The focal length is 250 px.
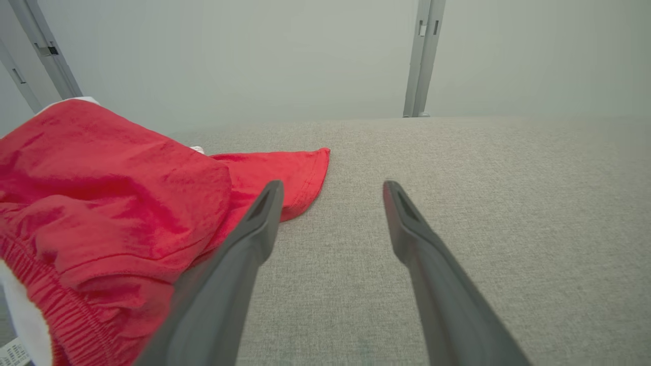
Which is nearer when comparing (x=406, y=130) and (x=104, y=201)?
(x=104, y=201)

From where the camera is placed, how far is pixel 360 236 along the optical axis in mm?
215

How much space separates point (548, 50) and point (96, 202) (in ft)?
3.32

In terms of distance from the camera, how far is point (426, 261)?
0.07 meters

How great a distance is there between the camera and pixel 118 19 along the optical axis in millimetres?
548

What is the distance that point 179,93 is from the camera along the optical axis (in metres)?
0.66

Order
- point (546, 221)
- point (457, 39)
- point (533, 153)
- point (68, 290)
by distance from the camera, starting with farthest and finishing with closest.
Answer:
point (457, 39) → point (533, 153) → point (546, 221) → point (68, 290)

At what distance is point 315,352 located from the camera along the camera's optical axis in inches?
5.98

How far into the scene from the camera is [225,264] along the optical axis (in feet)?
0.23

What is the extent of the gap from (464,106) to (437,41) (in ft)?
0.72

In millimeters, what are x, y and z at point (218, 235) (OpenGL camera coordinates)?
(-83, -47, -190)

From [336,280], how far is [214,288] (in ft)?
0.45

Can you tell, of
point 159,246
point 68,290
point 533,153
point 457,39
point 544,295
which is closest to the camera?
point 68,290

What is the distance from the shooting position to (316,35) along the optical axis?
61.1cm

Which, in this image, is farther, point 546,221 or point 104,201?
point 546,221

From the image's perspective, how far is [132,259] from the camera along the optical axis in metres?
0.13

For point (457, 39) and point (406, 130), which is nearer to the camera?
point (406, 130)

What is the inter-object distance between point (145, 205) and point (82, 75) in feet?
2.37

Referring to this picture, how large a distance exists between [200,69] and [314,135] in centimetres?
45.5

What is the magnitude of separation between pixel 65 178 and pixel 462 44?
813mm

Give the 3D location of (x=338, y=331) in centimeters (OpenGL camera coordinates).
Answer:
(0.9, -10.2, -16.0)

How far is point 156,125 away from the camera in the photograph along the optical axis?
27.38 inches

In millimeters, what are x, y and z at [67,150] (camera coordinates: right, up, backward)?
(-182, 17, -166)
